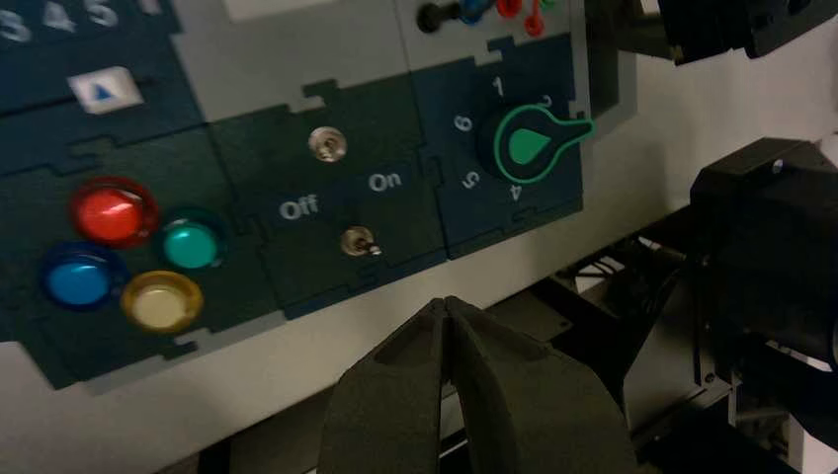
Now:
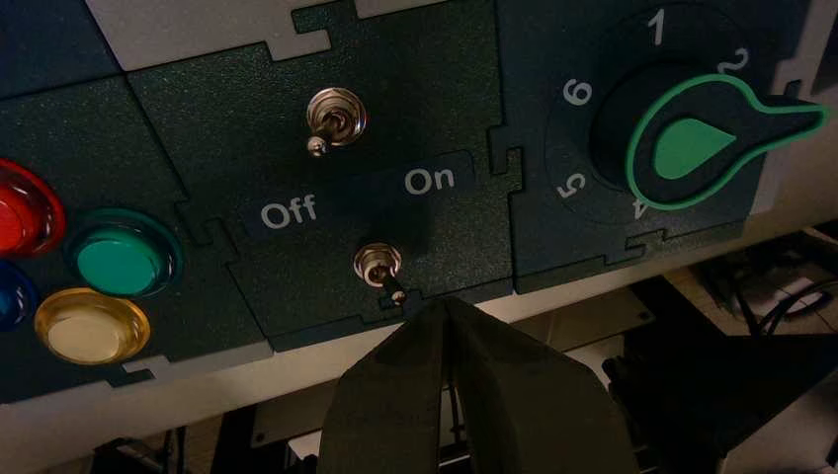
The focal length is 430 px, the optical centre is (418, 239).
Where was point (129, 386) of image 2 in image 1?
[179, 357]
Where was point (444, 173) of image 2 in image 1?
[393, 176]
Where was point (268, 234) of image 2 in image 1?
[285, 224]
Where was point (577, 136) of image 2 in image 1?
[468, 149]
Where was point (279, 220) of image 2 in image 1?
[292, 213]
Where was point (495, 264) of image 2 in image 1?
[432, 238]
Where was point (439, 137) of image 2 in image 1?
[388, 154]
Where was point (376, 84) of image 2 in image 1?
[349, 124]
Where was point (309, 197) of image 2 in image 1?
[312, 196]
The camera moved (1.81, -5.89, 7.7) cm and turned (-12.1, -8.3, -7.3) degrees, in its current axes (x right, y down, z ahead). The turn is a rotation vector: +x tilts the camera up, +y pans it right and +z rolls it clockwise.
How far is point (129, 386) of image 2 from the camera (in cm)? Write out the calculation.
Same point in image 1: (179, 357)
Lens distortion: small
Corrected for the turn = (179, 357) rotated by (12.1, 8.3, 7.3) degrees = (254, 235)
Parallax in y = 235 - 386 = -151 px
Pixels from centre = 235 - 239 = -4 px
Depth = (focal length * move down - pixels from centre * move ahead) / parallax = (430 * (-5.89) - (-4) * 7.7) / (-151) = (-2532.7 - (-30.8)) / (-151) = -2501.9 / (-151) = 16.6 cm
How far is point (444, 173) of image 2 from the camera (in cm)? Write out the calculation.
Same point in image 1: (393, 176)
Lens distortion: small
Corrected for the turn = (393, 176) rotated by (12.1, 8.3, 7.3) degrees = (471, 80)
Parallax in y = 80 - 173 = -93 px
Pixels from centre = 80 - 239 = -159 px
Depth = (focal length * move down - pixels from centre * move ahead) / parallax = (430 * (-5.89) - (-159) * 7.7) / (-93) = (-2532.7 - (-1224.3)) / (-93) = -1308.4 / (-93) = 14.1 cm
